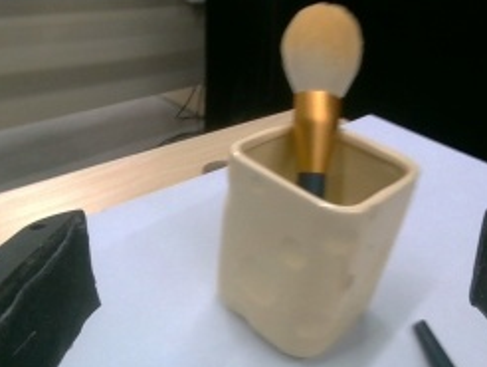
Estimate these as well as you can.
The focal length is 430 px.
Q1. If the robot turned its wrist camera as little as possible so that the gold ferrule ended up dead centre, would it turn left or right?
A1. right

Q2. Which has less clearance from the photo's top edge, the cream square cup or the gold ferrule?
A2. the gold ferrule

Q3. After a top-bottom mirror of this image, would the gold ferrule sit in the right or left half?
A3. right

